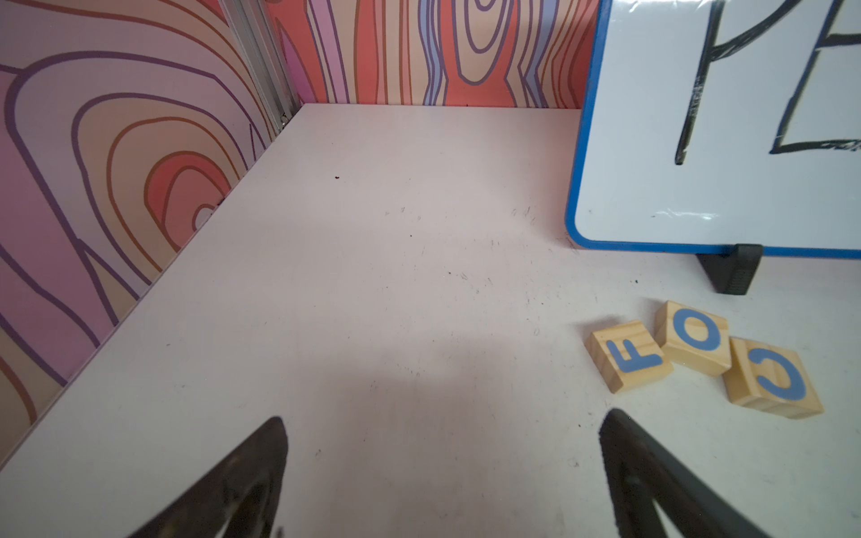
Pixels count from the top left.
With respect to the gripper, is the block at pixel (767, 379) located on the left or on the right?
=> It's right for the block at pixel (767, 379).
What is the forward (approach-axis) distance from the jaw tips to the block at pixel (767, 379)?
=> About 1.8 in along the axis.
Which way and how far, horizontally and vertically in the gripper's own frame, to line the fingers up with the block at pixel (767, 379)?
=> Shift 6.6 in right and 1.1 in down.
